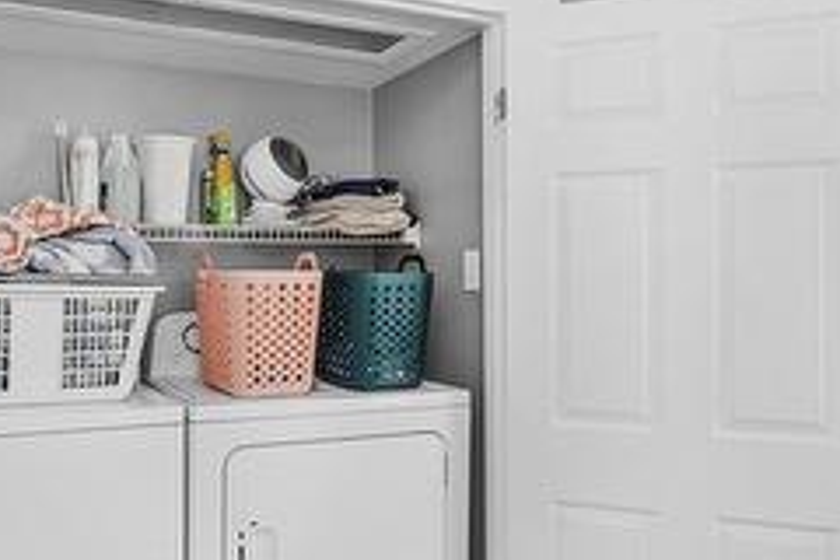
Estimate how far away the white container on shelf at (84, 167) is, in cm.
225.0
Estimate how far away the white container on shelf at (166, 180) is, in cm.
230.7
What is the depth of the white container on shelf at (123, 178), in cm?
230.3
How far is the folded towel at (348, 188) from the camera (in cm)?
240.2
